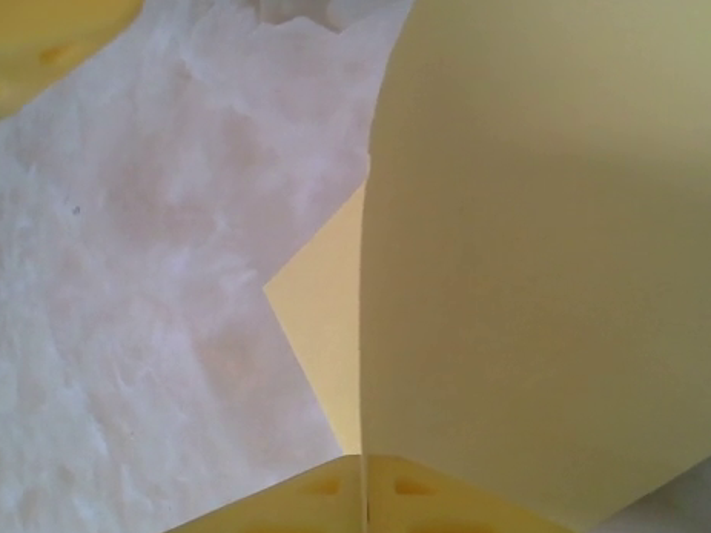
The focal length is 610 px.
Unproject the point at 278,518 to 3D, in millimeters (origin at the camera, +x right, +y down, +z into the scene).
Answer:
(-9, 30, 71)

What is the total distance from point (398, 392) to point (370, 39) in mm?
94

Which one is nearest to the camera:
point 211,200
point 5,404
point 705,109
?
point 705,109

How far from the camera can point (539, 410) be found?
123mm

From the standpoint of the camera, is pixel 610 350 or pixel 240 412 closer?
pixel 610 350

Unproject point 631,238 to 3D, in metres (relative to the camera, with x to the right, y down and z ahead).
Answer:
(0.053, -0.005, 0.115)

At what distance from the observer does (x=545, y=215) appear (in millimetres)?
126

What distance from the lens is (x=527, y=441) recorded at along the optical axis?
0.124 metres

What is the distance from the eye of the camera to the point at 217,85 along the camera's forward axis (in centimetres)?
19.6

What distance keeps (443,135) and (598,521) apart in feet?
0.293

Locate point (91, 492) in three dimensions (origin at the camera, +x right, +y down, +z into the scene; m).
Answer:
(-0.091, 0.078, 0.209)

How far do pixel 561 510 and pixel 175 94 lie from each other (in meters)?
0.174

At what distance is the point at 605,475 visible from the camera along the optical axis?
11.5cm

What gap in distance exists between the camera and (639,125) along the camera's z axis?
0.116 metres

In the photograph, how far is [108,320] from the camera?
0.215 m

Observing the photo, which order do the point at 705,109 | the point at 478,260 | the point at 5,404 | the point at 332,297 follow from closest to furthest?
the point at 705,109 < the point at 478,260 < the point at 332,297 < the point at 5,404

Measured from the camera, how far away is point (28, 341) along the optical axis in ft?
0.804

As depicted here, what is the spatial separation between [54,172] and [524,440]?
0.216 meters

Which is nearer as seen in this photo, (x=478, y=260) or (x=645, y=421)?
(x=645, y=421)

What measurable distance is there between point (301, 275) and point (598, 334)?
8.0cm

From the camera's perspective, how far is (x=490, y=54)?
5.46 inches
